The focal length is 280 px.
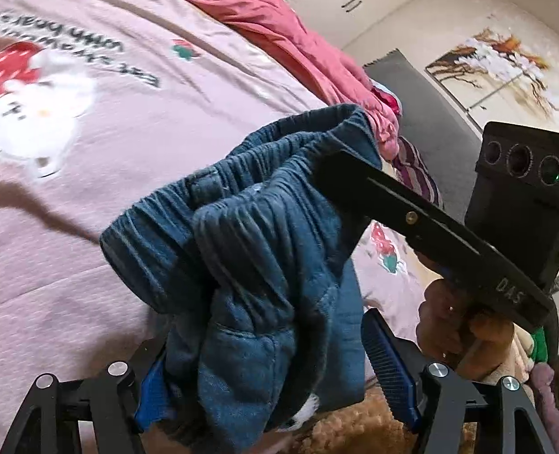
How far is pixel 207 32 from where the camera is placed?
1.396ft

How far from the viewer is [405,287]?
465 mm

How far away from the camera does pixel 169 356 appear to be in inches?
3.21

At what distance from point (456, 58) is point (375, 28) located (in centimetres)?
111.1

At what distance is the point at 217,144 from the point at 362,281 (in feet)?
0.808

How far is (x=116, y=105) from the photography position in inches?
7.69

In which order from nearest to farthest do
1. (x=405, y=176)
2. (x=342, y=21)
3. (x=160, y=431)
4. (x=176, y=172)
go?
(x=160, y=431) < (x=176, y=172) < (x=405, y=176) < (x=342, y=21)

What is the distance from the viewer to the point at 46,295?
9.8 cm

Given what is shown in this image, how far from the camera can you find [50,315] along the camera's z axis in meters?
0.096

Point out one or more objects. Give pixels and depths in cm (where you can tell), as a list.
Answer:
- pink bedspread (54, 175): 12.3 cm
- brown fuzzy blanket (368, 444)
- blue corduroy pants (242, 237): 7.7 cm

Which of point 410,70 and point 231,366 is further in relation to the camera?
point 410,70

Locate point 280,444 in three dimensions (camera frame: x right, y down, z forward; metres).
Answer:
(0.001, 0.185, 0.182)

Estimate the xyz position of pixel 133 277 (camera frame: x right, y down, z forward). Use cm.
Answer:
(-4.9, 1.6, 8.3)

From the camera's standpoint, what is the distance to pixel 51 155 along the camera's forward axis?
12.6 centimetres

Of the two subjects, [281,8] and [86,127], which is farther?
[281,8]

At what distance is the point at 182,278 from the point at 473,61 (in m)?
2.607

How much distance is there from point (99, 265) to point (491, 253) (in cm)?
18.5

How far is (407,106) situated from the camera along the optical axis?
1701mm
